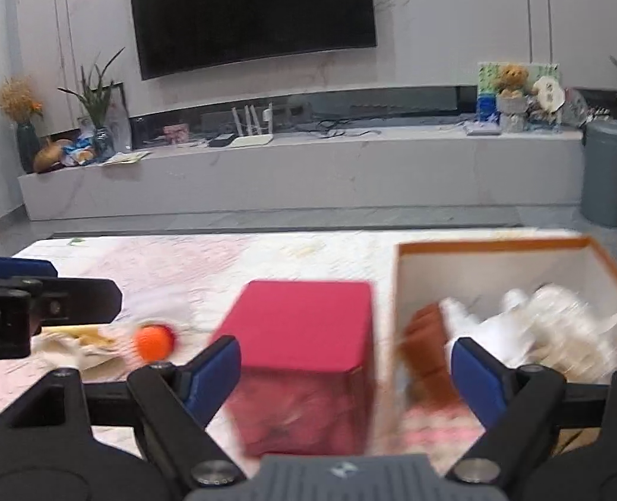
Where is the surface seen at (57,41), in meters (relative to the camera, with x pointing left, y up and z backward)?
(1.502, 1.200, -2.115)

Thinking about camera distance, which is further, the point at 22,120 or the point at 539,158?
the point at 22,120

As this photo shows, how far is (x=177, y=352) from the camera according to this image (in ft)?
1.642

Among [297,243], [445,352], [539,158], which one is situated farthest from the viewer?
[539,158]

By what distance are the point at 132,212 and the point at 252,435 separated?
2.068 meters

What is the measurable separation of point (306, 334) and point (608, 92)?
2.025 meters

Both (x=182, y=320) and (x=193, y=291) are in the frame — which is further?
(x=193, y=291)

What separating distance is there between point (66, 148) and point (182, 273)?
2.072 m

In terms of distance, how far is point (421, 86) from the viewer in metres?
1.849

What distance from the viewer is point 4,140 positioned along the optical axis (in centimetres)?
234.4

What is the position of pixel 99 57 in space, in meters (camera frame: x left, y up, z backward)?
(1.175, 1.044, -2.109)

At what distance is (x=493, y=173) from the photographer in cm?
168.4

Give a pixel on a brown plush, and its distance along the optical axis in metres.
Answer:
[429, 343], 0.325 metres

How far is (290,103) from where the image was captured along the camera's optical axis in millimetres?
2022

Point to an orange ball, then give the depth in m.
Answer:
[154, 341], 0.484 m

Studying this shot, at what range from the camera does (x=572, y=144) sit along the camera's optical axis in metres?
1.534

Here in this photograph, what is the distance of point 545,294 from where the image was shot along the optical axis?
33.2cm

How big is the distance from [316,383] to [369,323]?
2.42 inches

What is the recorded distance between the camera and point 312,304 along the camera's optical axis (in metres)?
0.354

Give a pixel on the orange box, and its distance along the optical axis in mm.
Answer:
(615, 285), 326 mm
